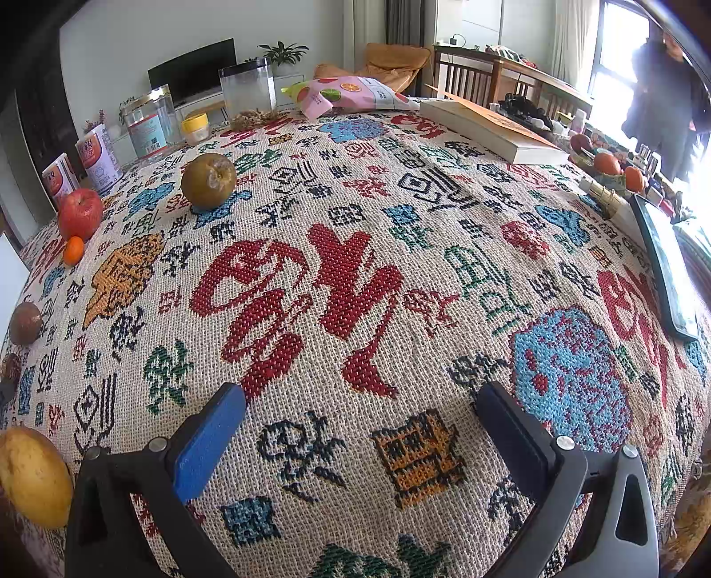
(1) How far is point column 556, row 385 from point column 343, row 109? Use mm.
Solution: 430
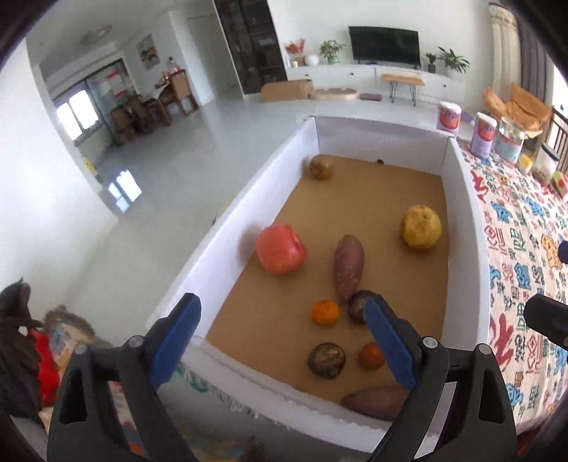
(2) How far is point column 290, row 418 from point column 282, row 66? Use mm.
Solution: 3336
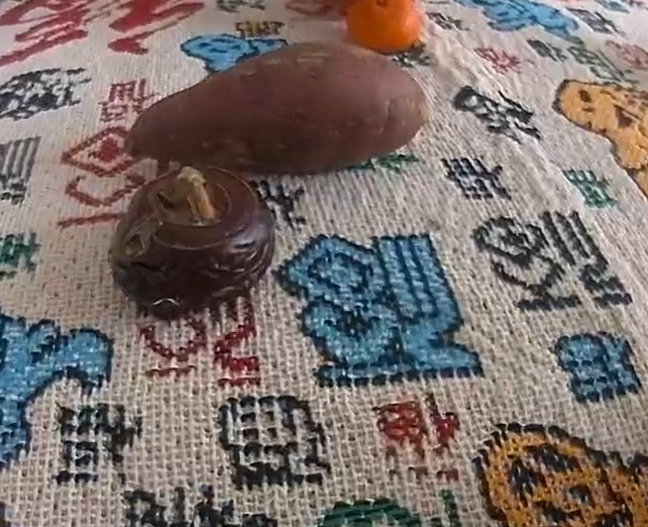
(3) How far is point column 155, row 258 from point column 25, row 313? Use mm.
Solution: 43
